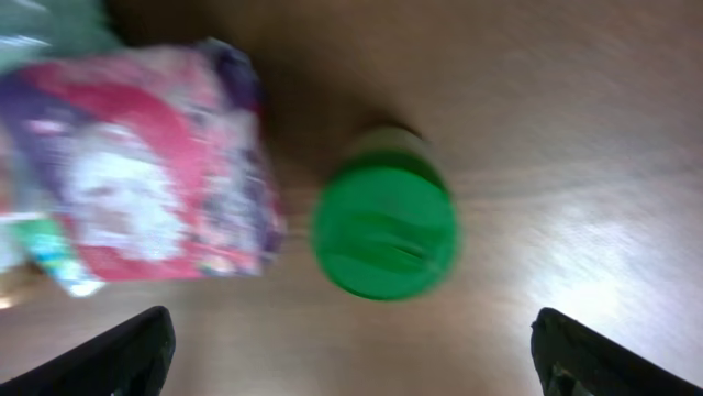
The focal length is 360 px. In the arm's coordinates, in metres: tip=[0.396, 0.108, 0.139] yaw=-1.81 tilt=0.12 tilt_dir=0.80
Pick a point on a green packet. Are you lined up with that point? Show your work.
Green packet: pixel (37, 234)
Going straight down, the gripper lands at: (364, 225)
Gap right in the picture: about -0.231 m
Gap up in the picture: about -0.046 m
Picture right, in the arm's axes = (cos(yaw), sin(yaw)) = (cos(-1.81), sin(-1.81)) = (-0.237, -0.972)
Picture up, in the arm's axes = (-sin(yaw), cos(yaw)) = (0.972, -0.237)
Move = gap right * picture right + gap up * picture up = -0.231 * (-0.237, -0.972) + (-0.046) * (0.972, -0.237) = (0.010, 0.235) m
Target = tip + move = (0.396, 0.108) + (0.010, 0.235) = (0.406, 0.343) m
Length of the move = sqrt(0.010^2 + 0.235^2) = 0.235 m
Lined up (within 0.02 m)? 0.235 >= 0.02, so no
